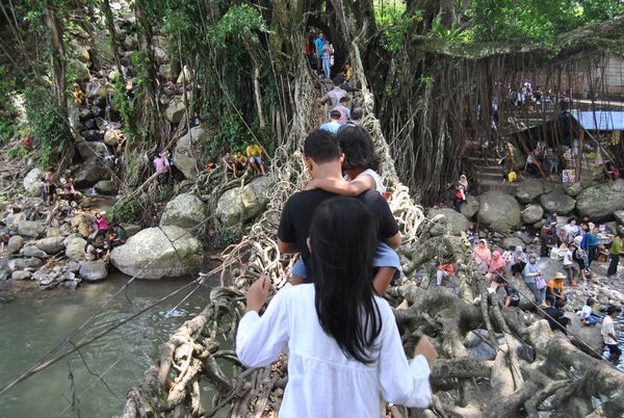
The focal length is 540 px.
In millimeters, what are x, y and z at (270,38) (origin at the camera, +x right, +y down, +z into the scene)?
(-588, -2435, 7684)

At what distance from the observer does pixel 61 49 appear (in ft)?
32.8

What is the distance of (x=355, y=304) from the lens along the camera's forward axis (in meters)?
0.88

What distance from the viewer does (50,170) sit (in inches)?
425

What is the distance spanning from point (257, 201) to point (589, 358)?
753 centimetres

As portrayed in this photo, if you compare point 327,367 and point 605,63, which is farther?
point 605,63

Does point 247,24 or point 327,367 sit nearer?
point 327,367

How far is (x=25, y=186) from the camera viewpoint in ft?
35.5

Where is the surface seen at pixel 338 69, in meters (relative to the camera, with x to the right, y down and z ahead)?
(0.48, -2.54, 9.73)

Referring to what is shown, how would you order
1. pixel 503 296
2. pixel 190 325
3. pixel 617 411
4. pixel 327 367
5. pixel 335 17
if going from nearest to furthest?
pixel 327 367, pixel 617 411, pixel 190 325, pixel 503 296, pixel 335 17

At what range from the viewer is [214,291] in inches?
91.1

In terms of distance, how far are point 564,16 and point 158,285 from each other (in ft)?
22.1

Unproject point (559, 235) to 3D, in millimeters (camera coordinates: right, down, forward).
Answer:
(3960, 425, 8602)

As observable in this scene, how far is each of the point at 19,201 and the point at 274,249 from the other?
30.3 ft

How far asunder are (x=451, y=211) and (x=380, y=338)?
845 cm

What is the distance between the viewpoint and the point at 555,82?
739cm

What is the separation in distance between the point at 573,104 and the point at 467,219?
8.13 feet

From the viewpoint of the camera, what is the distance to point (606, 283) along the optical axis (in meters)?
7.98

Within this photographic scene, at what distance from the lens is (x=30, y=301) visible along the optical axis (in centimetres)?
761

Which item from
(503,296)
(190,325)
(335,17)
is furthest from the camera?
(335,17)

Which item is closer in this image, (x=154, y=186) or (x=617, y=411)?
(x=617, y=411)

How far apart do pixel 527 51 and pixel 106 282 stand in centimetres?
679

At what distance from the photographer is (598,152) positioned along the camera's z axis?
977cm
